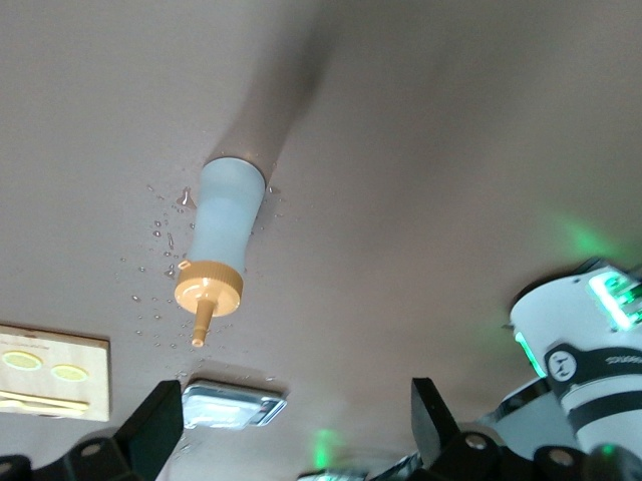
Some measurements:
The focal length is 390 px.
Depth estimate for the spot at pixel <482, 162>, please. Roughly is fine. ~0.42 m
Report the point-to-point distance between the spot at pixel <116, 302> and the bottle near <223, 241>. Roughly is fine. ~0.34 m
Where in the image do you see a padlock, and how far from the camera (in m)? not in the image
